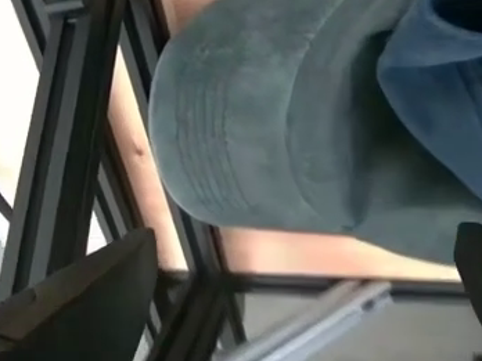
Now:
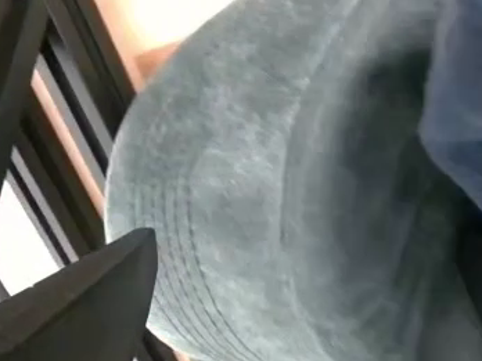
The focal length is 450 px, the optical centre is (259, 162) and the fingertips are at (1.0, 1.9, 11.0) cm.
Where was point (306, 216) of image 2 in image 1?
[306, 106]
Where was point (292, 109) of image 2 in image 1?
[304, 49]
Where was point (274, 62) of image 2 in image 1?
[293, 22]
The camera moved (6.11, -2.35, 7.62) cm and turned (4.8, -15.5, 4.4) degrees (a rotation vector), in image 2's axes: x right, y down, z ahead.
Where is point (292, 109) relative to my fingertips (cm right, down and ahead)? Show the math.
Match in image 1: (304, 49)
Lens distortion: small
With the camera's turn undone = (304, 49) rotated by (-4.8, 15.5, -4.4) degrees = (423, 75)
Parallax in x = 423 - 292 = 131 px
Pixels from centre = 423 - 259 = 164 px
Depth = (focal length * move right - pixels from centre * move ahead) / parallax = (450 * 6.11 - 164 * 7.62) / 131 = (2749.5 - 1249.68) / 131 = 1499.82 / 131 = 11.4 cm
Right of the camera = (x - centre x) * depth / focal length = (292 - 259) * 11.4 / 450 = 0.8 cm
Down from the camera = (y - centre y) * depth / focal length = (109 - 162) * 11.4 / 450 = -1.3 cm
From the fingertips = (right, down, depth) - fingertips = (0.8, -1.3, 11.4) - (1.0, 1.9, 11.0) = (-0.2, -3.2, 0.4) cm
Between the fingers? no
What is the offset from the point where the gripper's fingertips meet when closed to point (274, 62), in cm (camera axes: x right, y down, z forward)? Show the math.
Match in image 1: (293, 22)
Lens distortion: small
With the camera's turn undone = (293, 22) rotated by (-4.8, 15.5, -4.4) degrees = (409, 49)
Parallax in x = 409 - 274 = 135 px
Pixels from centre = 409 - 259 = 150 px
Depth = (focal length * move right - pixels from centre * move ahead) / parallax = (450 * 6.11 - 150 * 7.62) / 135 = (2749.5 - 1143) / 135 = 1606.5 / 135 = 11.9 cm
Right of the camera = (x - centre x) * depth / focal length = (274 - 259) * 11.9 / 450 = 0.4 cm
Down from the camera = (y - centre y) * depth / focal length = (62 - 162) * 11.9 / 450 = -2.6 cm
From the fingertips = (right, down, depth) - fingertips = (0.4, -2.6, 11.9) - (1.0, 1.9, 11.0) = (-0.6, -4.5, 0.9) cm
Between the fingers? no
